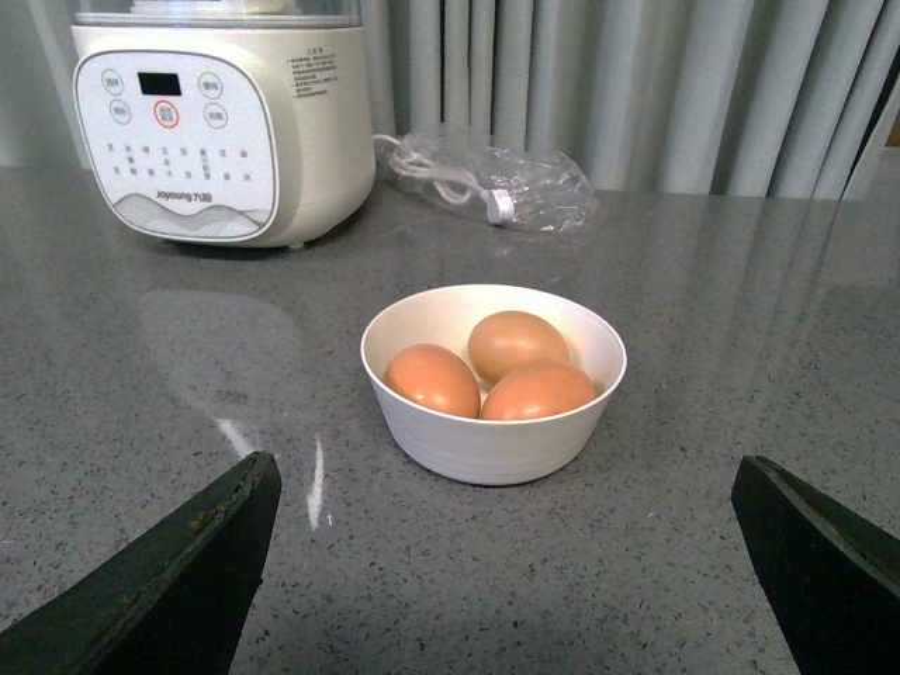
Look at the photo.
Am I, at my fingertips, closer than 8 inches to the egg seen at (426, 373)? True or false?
True.
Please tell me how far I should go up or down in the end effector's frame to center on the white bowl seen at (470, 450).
Down by 2.9 inches.
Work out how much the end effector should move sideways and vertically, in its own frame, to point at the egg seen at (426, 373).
Left by 0.7 inches, down by 2.4 inches.
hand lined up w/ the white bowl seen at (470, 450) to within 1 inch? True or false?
False.
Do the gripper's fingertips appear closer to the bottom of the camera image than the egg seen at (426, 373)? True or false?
True.
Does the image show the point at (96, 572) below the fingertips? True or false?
True.
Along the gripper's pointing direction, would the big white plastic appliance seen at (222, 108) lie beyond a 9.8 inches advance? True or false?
True.
